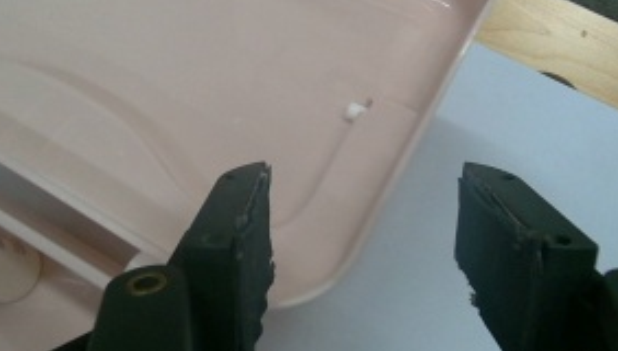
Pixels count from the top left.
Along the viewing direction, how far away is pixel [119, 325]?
roughly 2.4 inches
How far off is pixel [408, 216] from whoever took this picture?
roughly 9.7 inches
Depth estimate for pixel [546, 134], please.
roughly 10.3 inches
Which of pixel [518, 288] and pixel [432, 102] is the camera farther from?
pixel [432, 102]
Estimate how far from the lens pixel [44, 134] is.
roughly 6.3 inches
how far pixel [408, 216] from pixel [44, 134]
roughly 6.6 inches
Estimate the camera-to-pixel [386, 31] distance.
roughly 7.2 inches
